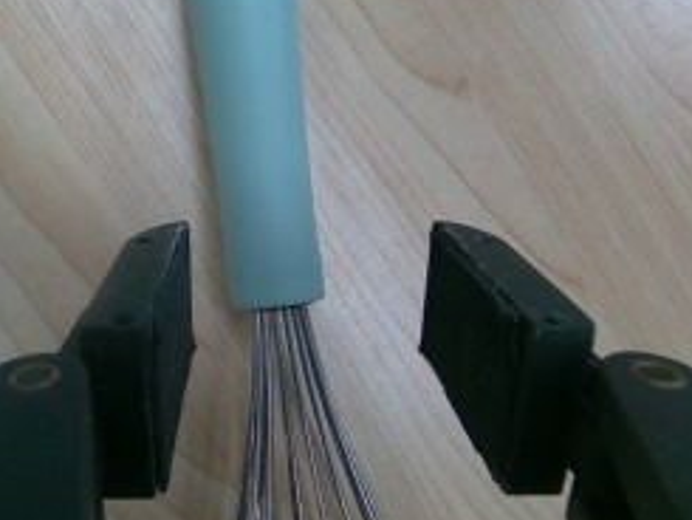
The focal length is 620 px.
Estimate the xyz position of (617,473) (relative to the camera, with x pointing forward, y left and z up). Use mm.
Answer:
(66, -27, -22)

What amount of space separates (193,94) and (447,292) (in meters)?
0.086

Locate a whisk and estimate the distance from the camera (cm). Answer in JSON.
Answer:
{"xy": [252, 128], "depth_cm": 13.1}

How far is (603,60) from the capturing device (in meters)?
0.181

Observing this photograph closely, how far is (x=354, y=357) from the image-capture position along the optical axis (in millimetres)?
165

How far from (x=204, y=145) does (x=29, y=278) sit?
0.053 meters

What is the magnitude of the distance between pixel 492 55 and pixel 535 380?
11.8 cm

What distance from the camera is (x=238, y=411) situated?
0.515 ft

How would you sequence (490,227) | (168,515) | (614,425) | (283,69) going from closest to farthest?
(614,425) < (283,69) < (168,515) < (490,227)

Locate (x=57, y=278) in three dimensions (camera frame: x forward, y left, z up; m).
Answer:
(0.142, 0.070, -0.004)

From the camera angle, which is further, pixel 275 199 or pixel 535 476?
pixel 275 199

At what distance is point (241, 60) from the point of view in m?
0.129

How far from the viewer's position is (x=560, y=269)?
18.1cm

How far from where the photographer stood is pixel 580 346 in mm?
77

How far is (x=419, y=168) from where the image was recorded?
0.167 m

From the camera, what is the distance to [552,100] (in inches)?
6.98

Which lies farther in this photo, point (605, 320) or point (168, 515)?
point (605, 320)

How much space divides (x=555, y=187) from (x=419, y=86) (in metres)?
0.049
